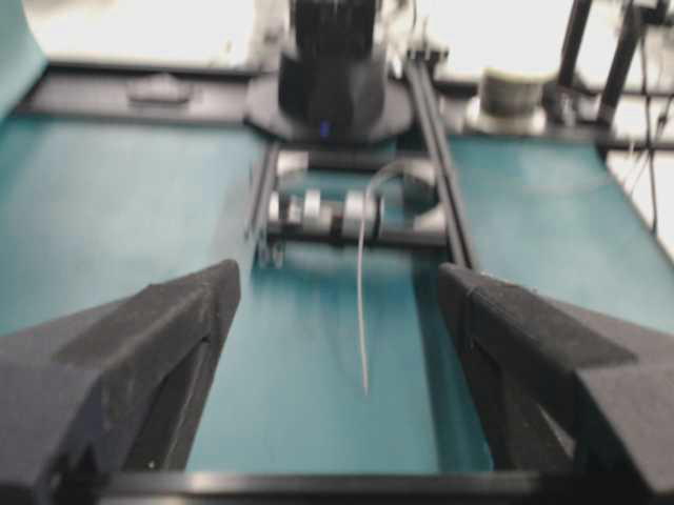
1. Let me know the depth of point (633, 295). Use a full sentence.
The distance from the camera to point (633, 295) is 558mm.
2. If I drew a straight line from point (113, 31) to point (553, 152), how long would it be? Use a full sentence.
The 3D distance between point (113, 31) and point (553, 152) comes to 2195mm.
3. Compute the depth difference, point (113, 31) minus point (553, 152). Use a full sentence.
Seen from the camera, point (113, 31) lies further off than point (553, 152) by about 1778mm.
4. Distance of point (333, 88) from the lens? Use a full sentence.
From the viewpoint of this photo, point (333, 88) is 727mm away.
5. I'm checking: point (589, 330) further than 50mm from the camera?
Yes.
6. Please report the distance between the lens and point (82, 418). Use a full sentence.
Point (82, 418) sits 89mm from the camera.
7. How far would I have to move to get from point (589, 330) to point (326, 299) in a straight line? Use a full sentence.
Point (326, 299) lies at a distance from point (589, 330) of about 427mm.
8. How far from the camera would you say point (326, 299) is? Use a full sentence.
Point (326, 299) is at a depth of 532mm.
